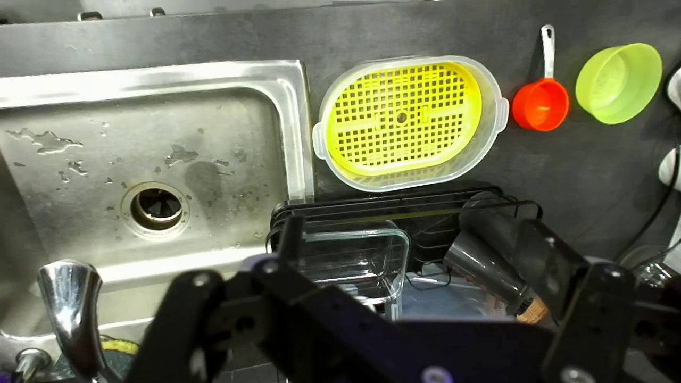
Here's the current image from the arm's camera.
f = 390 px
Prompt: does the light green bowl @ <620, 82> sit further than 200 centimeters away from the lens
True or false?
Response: false

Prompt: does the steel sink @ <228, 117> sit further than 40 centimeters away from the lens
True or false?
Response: true

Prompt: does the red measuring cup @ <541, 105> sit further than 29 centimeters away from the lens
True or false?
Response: true

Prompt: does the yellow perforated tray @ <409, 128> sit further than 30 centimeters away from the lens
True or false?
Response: true

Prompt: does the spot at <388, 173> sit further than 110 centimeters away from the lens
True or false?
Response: false

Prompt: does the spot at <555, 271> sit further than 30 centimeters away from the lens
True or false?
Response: false

